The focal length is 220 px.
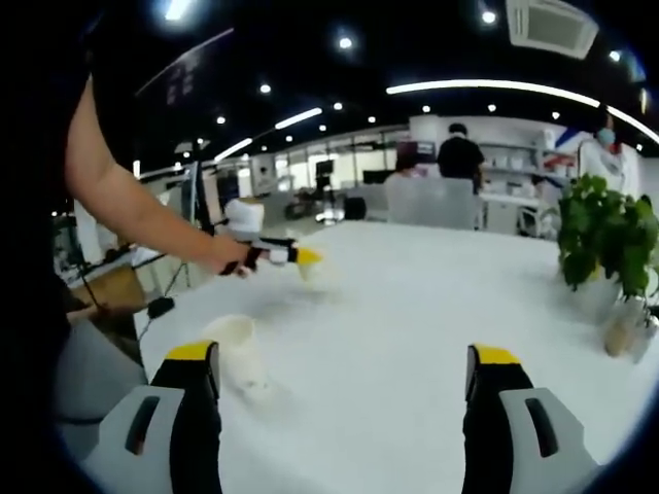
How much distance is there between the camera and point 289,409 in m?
0.223

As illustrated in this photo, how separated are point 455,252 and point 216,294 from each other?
773mm

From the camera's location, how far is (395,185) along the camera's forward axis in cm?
115.4

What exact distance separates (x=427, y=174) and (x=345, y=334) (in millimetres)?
3002

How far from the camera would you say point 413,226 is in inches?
42.01

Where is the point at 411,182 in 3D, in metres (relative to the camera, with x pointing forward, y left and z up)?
(1.097, -0.388, 0.370)

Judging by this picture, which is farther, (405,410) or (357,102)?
(357,102)

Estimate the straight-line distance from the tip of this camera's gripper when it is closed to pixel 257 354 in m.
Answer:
0.169

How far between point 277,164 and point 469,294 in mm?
5741

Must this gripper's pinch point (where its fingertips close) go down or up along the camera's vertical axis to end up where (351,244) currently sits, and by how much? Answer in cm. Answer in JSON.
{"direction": "up", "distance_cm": 8.1}

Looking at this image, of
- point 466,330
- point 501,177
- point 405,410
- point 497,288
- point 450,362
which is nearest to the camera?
point 405,410

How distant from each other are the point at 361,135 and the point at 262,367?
18.952 ft

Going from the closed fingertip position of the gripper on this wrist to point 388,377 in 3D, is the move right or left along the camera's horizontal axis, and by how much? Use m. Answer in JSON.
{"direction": "right", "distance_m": 0.058}

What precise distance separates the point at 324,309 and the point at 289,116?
5.025 metres

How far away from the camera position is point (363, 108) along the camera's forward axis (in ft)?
13.693

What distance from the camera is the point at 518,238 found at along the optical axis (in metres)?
0.759

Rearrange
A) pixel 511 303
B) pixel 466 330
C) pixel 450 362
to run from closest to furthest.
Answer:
pixel 450 362, pixel 466 330, pixel 511 303

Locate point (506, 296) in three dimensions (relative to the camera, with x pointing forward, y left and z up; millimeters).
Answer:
(389, -385, -107)

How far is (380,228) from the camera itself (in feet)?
3.516

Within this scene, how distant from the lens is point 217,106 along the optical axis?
113.51 inches

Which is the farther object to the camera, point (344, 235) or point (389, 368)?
point (344, 235)

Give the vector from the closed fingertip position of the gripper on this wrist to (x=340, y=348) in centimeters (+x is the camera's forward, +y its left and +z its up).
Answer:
(20.7, 1.1, -10.6)

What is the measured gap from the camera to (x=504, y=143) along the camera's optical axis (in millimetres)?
3225

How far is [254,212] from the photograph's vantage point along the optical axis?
1.208 ft

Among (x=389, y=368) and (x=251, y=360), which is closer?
(x=251, y=360)

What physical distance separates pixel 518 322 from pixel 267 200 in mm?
5488

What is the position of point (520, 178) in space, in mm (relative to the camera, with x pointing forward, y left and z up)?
(3215, -3805, 1524)
